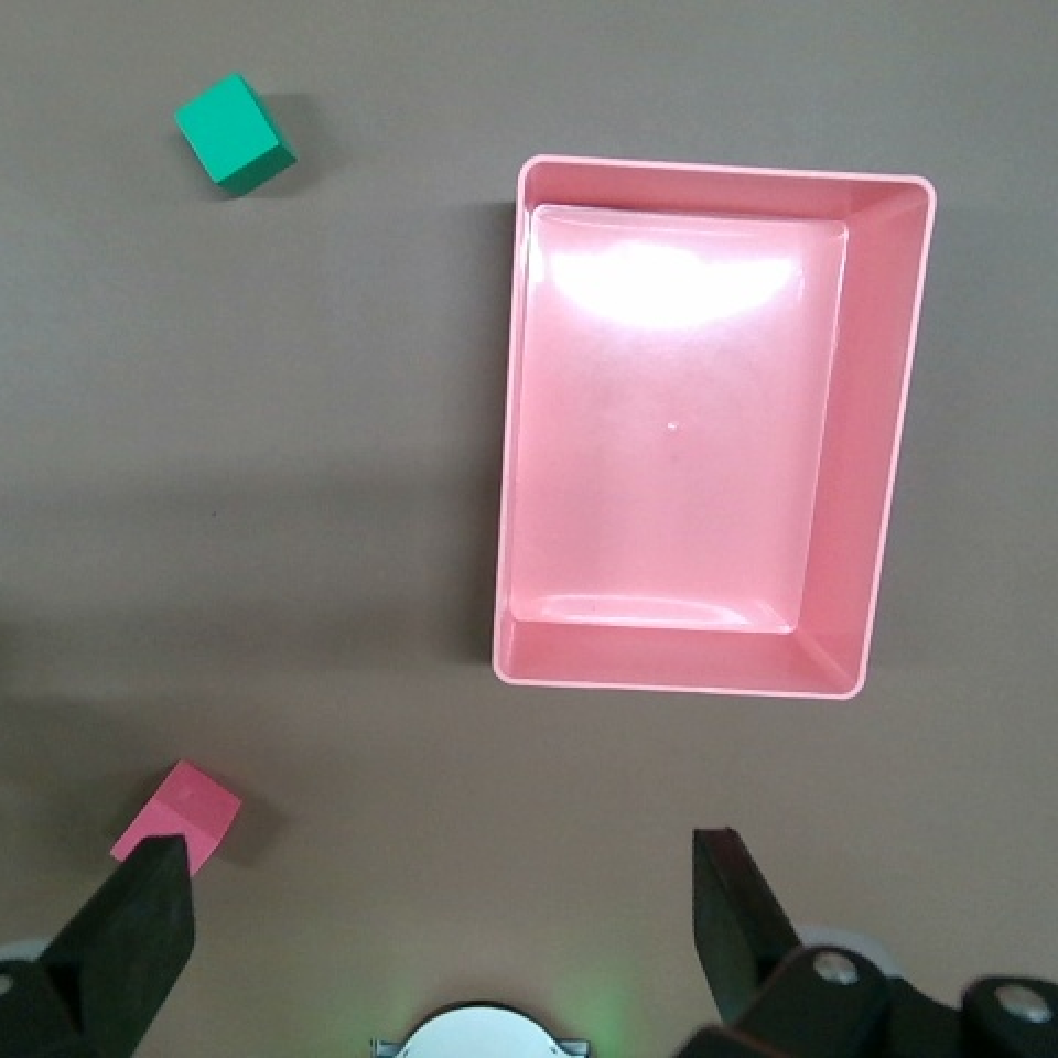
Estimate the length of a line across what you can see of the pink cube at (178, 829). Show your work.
Real span ≈ 5.6 cm
Edges: (147, 805), (210, 853)
Apparent span = sqrt((210 - 147)^2 + (853 - 805)^2) = 79 px
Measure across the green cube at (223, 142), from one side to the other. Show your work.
Real span ≈ 5.1 cm
Edges: (198, 159), (267, 115)
Apparent span = sqrt((267 - 198)^2 + (159 - 115)^2) = 82 px
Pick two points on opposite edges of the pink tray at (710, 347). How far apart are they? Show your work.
Real span ≈ 25.4 cm
Edges: (508, 418), (897, 440)
Apparent span = sqrt((897 - 508)^2 + (440 - 418)^2) = 390 px
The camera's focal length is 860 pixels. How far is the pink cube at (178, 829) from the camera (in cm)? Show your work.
Distance = focal length * real span / apparent span = 860 * 5.6 / 79 = 61.0 cm
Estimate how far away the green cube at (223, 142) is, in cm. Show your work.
Distance = focal length * real span / apparent span = 860 * 5.1 / 82 = 53.5 cm
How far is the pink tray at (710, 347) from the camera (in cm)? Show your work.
Distance = focal length * real span / apparent span = 860 * 25.4 / 390 = 56.0 cm
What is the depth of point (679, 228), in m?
0.583
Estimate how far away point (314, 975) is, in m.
0.711
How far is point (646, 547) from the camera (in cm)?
63.3
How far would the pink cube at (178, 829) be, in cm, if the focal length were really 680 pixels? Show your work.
Distance = focal length * real span / apparent span = 680 * 5.6 / 79 = 48.2 cm
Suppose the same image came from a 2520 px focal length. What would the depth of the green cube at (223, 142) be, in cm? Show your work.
Distance = focal length * real span / apparent span = 2520 * 5.1 / 82 = 156.7 cm
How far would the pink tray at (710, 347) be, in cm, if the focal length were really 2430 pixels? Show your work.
Distance = focal length * real span / apparent span = 2430 * 25.4 / 390 = 158.3 cm
